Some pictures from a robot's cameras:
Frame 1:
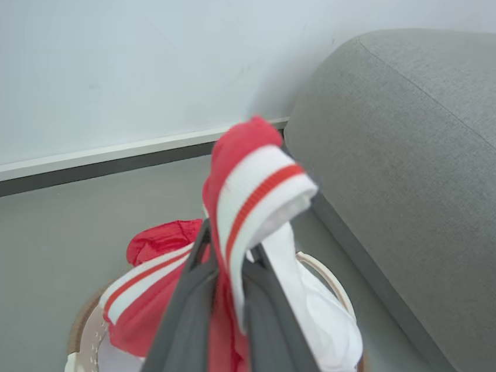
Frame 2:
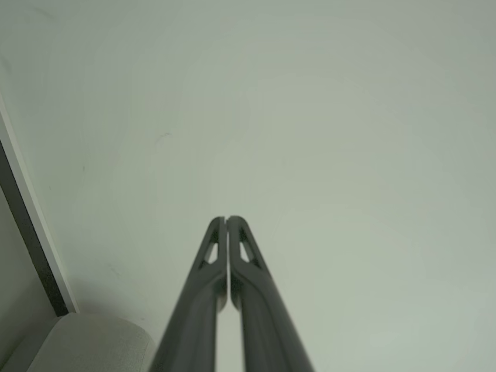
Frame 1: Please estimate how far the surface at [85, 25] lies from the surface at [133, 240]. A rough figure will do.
30 centimeters.

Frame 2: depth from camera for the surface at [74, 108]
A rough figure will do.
52 centimeters.

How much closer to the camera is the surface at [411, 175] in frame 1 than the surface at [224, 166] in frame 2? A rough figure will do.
19 centimeters.

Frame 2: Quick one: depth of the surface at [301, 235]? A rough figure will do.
68 centimeters.

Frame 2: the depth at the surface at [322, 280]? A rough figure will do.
75 centimeters.

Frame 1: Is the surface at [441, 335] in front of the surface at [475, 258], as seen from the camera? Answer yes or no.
No.

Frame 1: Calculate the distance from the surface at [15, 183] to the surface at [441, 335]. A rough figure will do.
73 centimeters.

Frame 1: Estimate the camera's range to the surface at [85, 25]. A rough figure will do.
37 centimeters.

